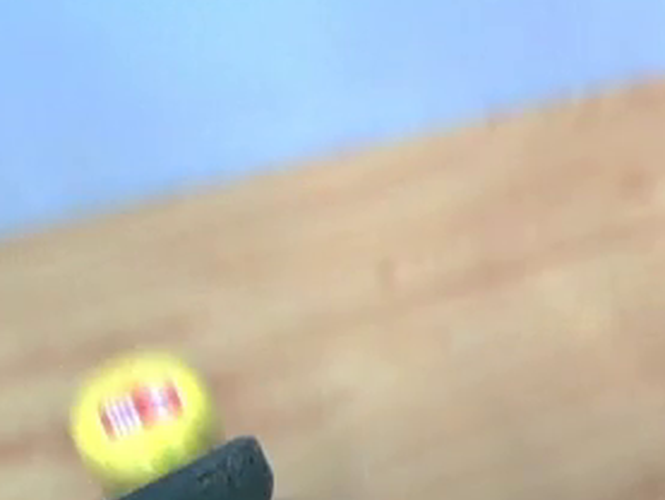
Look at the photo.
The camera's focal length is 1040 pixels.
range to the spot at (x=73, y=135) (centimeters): 55.9
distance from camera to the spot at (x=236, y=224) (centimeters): 57.1
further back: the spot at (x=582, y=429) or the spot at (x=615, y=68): spot at (x=615, y=68)
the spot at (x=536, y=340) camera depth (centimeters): 49.7
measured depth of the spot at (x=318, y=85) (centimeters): 57.4
